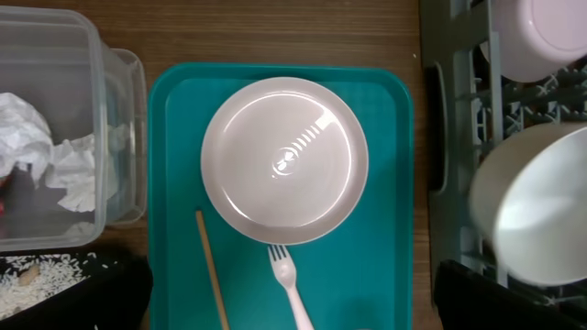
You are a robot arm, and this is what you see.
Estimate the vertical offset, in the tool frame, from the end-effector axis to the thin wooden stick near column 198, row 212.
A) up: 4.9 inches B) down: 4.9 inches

B

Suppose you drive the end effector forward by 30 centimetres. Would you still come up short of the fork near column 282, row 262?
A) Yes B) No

B

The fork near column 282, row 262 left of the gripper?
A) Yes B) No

A

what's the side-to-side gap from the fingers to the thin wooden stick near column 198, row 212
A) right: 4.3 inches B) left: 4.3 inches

B

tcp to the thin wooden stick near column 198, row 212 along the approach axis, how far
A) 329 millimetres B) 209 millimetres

B

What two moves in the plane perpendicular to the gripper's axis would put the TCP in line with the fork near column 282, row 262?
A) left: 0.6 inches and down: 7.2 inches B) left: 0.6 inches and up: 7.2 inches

A

